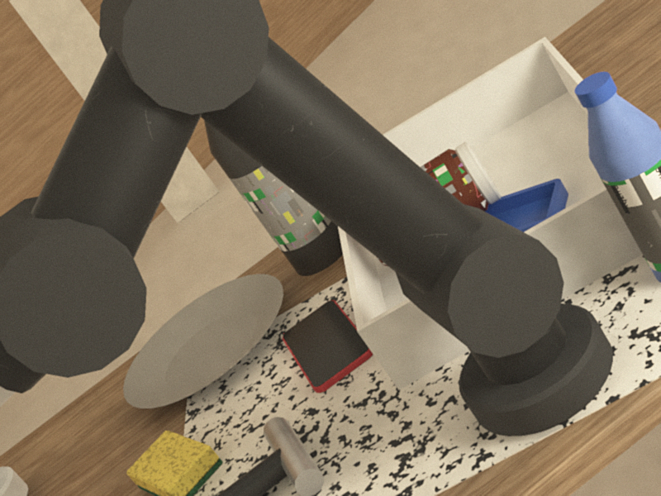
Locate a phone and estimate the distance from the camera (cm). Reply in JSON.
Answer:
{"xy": [326, 346], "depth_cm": 119.7}

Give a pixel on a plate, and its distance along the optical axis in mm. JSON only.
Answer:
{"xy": [202, 341], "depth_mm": 1385}

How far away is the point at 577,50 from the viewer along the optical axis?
57.78 inches

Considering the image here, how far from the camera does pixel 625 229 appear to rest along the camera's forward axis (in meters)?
1.018

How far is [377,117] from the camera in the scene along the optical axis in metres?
4.065

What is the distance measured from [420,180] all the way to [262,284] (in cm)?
56.5

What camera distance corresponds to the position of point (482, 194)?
3.871 ft

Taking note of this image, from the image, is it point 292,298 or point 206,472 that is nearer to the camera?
point 206,472

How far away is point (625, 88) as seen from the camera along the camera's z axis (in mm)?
1308

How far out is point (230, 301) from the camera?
1.415m

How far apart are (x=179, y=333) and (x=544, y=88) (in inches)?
20.93

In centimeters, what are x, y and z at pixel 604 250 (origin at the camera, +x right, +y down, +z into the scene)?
(24.3, 0.2, 102.6)

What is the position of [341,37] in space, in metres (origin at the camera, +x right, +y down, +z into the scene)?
(0.049, -0.926, 5.094)

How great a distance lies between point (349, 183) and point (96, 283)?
0.651 feet

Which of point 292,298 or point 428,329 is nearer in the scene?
point 428,329

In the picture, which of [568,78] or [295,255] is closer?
[568,78]

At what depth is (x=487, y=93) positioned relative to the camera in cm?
136.9

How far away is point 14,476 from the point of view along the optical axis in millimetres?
1318
